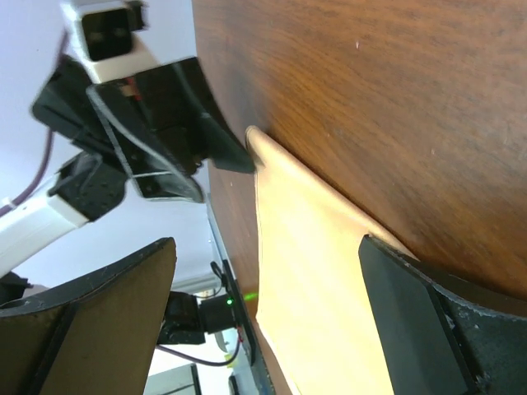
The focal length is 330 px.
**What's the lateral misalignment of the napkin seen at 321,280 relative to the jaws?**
1.4 inches to the right

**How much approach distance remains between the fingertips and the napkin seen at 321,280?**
0.5 inches

